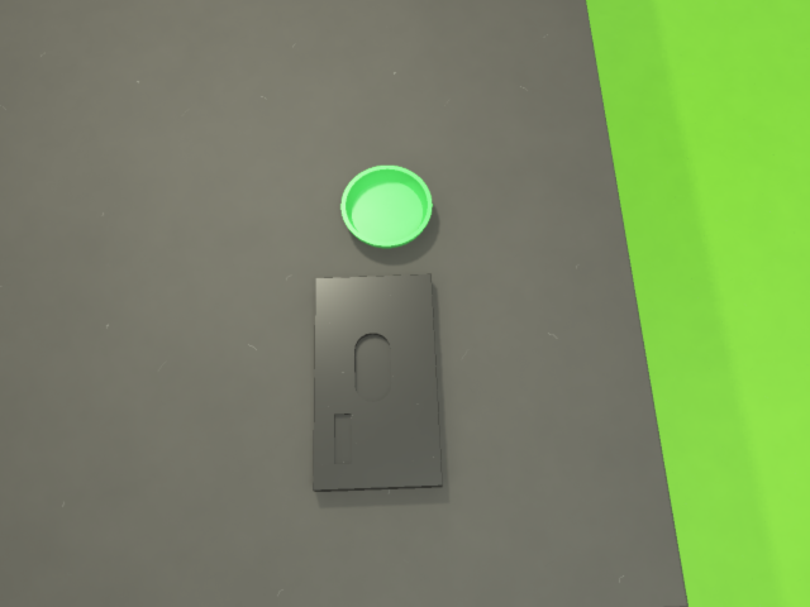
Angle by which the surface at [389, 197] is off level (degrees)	0
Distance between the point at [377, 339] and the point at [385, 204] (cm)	13
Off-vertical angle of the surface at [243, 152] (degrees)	90
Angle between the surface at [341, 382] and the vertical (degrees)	90
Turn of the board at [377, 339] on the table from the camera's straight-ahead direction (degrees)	0
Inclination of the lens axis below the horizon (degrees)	70
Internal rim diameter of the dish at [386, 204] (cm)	7
